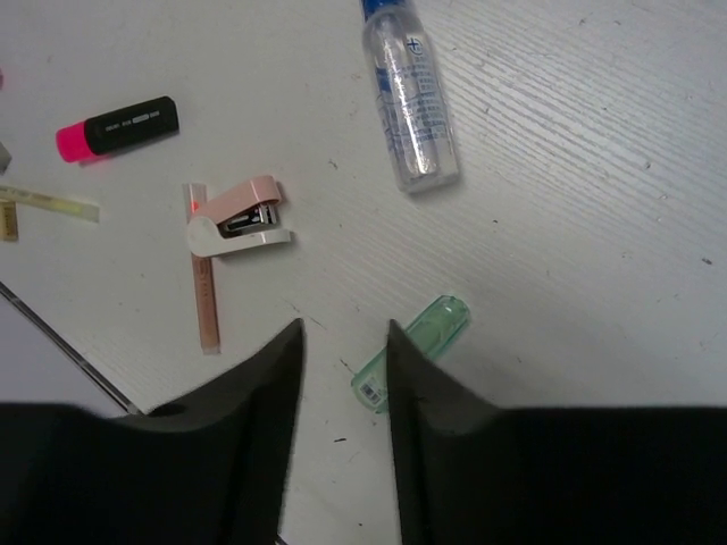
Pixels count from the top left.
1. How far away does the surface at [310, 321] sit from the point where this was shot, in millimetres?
286 millimeters
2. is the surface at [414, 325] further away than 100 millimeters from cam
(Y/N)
Y
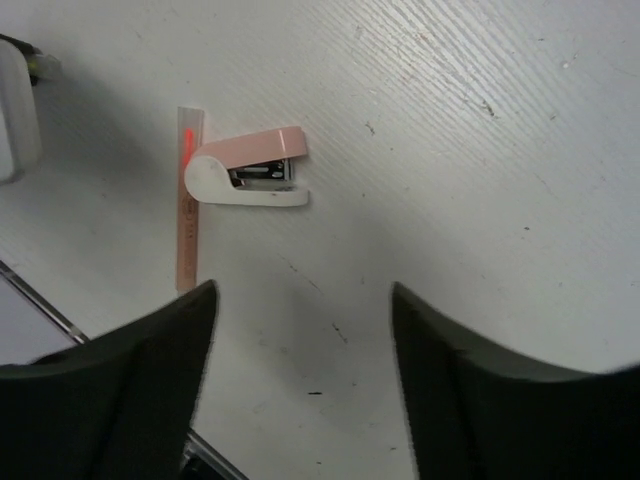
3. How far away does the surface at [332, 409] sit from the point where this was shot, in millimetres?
267 millimeters
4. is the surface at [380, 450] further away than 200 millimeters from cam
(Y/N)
Y
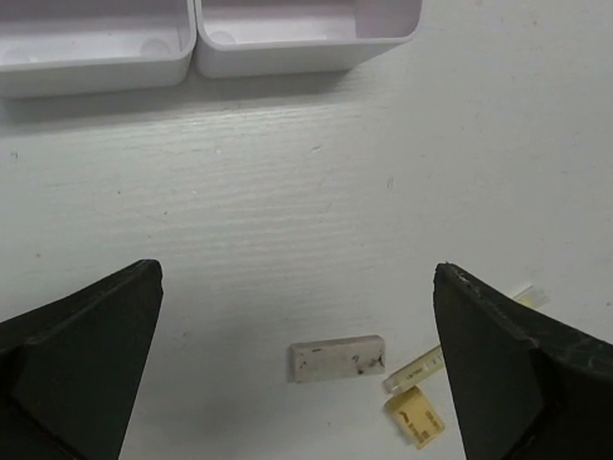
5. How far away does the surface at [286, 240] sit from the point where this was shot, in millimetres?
278 millimeters
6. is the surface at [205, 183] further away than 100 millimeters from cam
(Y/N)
Y
